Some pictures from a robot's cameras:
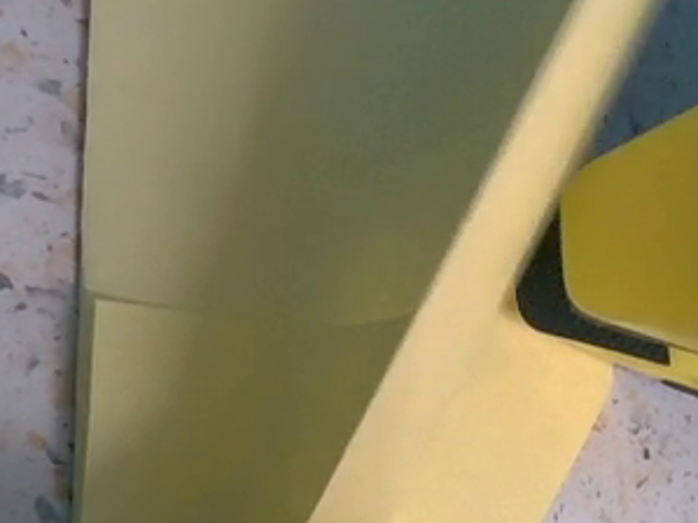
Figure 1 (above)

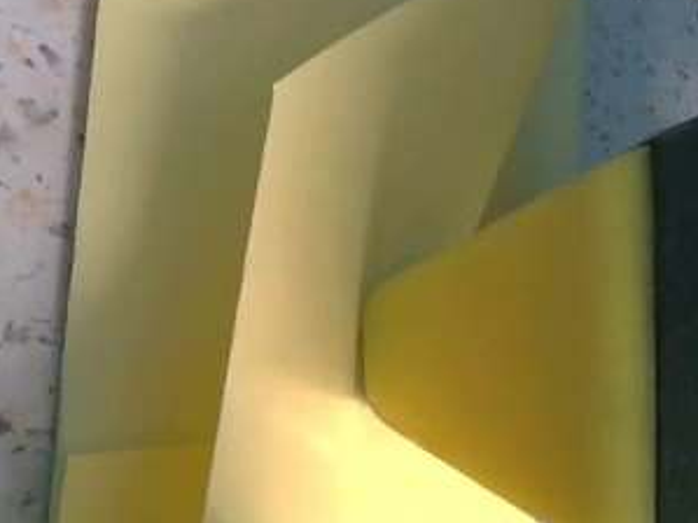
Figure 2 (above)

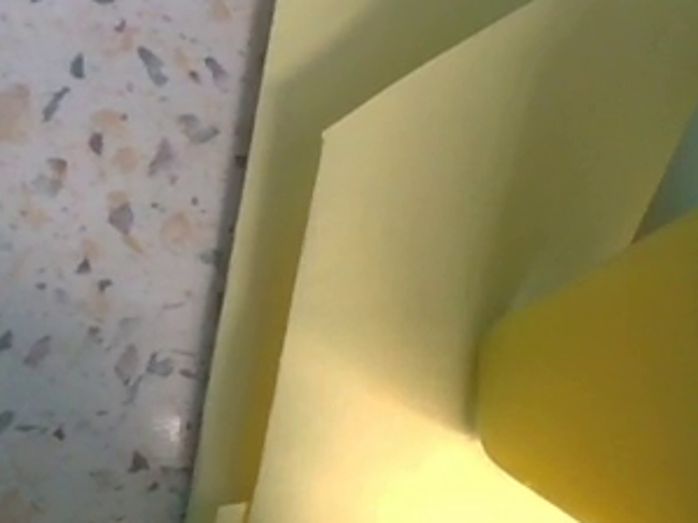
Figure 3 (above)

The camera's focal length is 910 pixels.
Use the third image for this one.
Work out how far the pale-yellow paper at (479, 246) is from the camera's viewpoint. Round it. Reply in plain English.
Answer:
0.11 metres from the camera.
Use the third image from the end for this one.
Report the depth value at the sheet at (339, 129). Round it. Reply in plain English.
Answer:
About 0.12 metres.
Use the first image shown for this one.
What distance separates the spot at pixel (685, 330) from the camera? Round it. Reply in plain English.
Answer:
Close to 0.09 metres.
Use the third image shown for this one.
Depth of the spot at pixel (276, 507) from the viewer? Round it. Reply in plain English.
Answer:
About 0.10 metres.
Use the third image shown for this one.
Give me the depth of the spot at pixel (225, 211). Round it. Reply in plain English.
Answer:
Depth: 0.09 metres.
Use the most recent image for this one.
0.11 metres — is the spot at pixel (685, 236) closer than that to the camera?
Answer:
yes
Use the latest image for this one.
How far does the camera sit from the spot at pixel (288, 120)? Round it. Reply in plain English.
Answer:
I'd estimate 0.10 metres.
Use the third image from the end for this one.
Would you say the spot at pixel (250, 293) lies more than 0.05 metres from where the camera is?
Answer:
yes
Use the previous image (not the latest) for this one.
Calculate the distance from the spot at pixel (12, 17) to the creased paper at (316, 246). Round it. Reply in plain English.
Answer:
That's roughly 0.04 metres.
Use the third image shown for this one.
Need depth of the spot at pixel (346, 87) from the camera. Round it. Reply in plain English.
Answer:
It's about 0.10 metres away.
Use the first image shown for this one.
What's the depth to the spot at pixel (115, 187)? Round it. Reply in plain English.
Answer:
Maybe 0.10 metres.
